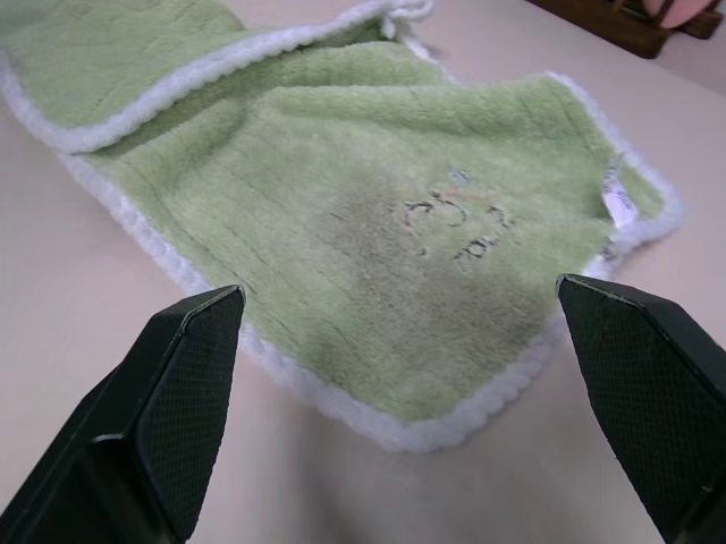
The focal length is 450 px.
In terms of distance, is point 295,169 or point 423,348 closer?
point 423,348

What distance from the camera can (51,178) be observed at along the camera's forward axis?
18.4 centimetres

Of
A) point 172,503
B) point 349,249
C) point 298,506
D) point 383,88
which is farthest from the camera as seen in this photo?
point 383,88

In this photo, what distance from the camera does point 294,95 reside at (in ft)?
0.750

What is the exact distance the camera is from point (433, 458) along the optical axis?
0.126m

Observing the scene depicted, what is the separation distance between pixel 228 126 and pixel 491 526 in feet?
0.620

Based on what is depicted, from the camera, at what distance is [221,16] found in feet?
0.869

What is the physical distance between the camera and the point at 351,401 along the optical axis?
0.134 meters

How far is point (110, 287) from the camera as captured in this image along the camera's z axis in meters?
0.153

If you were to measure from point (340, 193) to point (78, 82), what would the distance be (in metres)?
0.146

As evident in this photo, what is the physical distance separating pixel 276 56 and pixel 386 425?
18.3cm

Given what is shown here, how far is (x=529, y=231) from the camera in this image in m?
0.188

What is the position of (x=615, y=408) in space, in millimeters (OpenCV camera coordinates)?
(46, 25, 80)

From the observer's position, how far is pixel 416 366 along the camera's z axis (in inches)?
5.61

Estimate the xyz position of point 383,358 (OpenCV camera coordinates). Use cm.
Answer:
(0.9, 2.8, 14.4)

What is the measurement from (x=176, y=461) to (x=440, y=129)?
7.98 inches

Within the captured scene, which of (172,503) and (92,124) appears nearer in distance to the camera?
(172,503)

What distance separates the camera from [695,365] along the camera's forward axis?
0.062 meters

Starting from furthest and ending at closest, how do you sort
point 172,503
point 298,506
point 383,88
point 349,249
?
point 383,88
point 349,249
point 298,506
point 172,503

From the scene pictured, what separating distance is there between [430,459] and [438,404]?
1.6 centimetres

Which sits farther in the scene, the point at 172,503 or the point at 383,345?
the point at 383,345

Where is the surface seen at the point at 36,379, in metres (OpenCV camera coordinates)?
(-0.095, 0.032, 0.132)

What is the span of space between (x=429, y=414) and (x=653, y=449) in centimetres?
7.1
